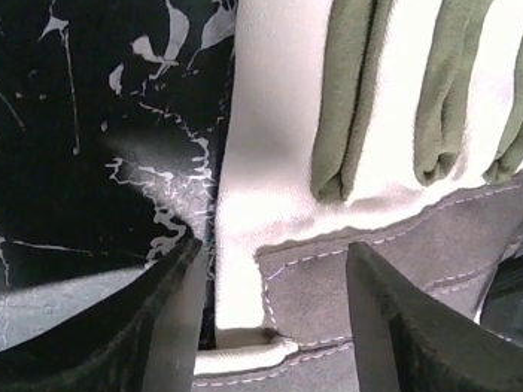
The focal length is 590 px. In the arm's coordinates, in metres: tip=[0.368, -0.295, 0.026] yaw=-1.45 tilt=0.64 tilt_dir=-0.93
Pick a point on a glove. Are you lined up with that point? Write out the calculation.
Glove: at (410, 78)
Spot straight below the gripper: (265, 243)
Error right in the image ≈ 0.039 m
Error up in the image ≈ 0.039 m
Image right, in the arm's axes = (cos(yaw), sin(yaw)) = (cos(-1.45), sin(-1.45)) = (0.121, -0.993)
Image up, in the arm's axes = (-sin(yaw), cos(yaw)) = (0.993, 0.121)
Move = error right × image right + error up × image up = 0.039 × (0.121, -0.993) + 0.039 × (0.993, 0.121) = (0.043, -0.034) m
Target = tip + move = (0.368, -0.295) + (0.043, -0.034) = (0.411, -0.329) m
Distance to move = √(0.043² + (-0.034)²) = 0.055 m
Lined up (within 0.02 m)? 0.055 ≥ 0.02, so no
